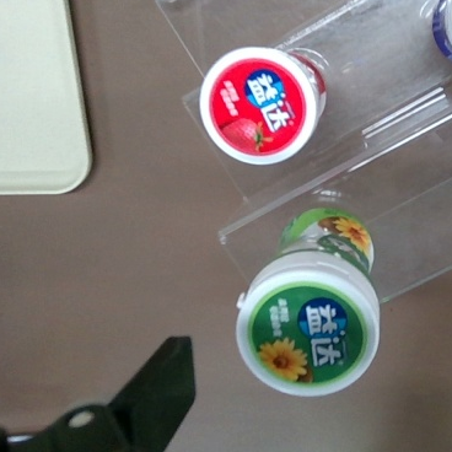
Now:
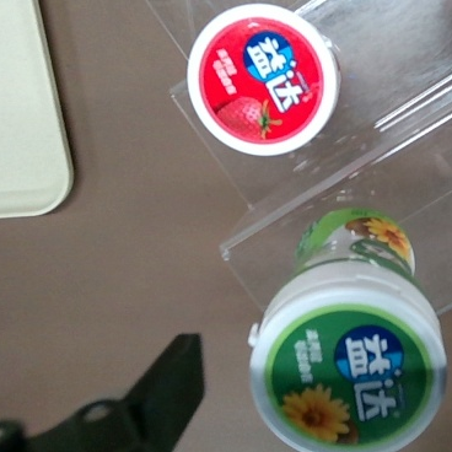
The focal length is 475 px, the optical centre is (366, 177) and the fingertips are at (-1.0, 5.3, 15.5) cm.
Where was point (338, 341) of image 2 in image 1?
[301, 308]
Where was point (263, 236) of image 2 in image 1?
[253, 226]
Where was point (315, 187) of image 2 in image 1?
[297, 189]
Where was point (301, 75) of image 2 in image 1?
[289, 104]
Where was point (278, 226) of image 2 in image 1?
[266, 219]
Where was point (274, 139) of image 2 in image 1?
[265, 152]
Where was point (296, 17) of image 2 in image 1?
[287, 57]
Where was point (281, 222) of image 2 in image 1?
[269, 216]
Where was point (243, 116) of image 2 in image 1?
[242, 133]
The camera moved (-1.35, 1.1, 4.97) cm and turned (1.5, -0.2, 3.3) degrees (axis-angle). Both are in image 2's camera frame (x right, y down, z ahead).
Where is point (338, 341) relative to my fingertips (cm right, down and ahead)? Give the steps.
Match in image 1: (301, 308)
Lens distortion: small
With the camera's turn undone = (301, 308) rotated by (-1.5, 0.2, -3.3) degrees = (310, 325)
Parallax in x = 310 - 338 = -28 px
Pixels from centre = 310 - 366 = -56 px
Depth = (focal length * move right - pixels from centre * move ahead) / parallax = (475 * (-1.35) - (-56) * 4.97) / (-28) = (-641.25 - (-278.32)) / (-28) = -362.93 / (-28) = 13.0 cm
Right of the camera = (x - centre x) * depth / focal length = (338 - 366) * 13.0 / 475 = -0.8 cm
Down from the camera = (y - centre y) * depth / focal length = (341 - 177) * 13.0 / 475 = 4.5 cm
From the fingertips = (right, down, depth) - fingertips = (-0.8, 4.5, 13.0) - (-1.0, 5.3, 15.5) = (0.2, -0.8, -2.5) cm
Between the fingers? maybe
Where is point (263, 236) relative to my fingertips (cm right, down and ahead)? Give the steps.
Match in image 1: (253, 226)
Lens distortion: small
With the camera's turn undone = (253, 226) rotated by (-1.5, 0.2, -3.3) degrees = (258, 245)
Parallax in y = 245 - 236 = 9 px, too small to triangulate
Estimated depth: about 21.1 cm
Right of the camera = (x - centre x) * depth / focal length = (263 - 366) * 21.1 / 475 = -4.6 cm
Down from the camera = (y - centre y) * depth / focal length = (236 - 177) * 21.1 / 475 = 2.6 cm
From the fingertips = (right, down, depth) - fingertips = (-4.6, 2.6, 21.1) - (-1.0, 5.3, 15.5) = (-3.6, -2.7, 5.6) cm
Between the fingers? no
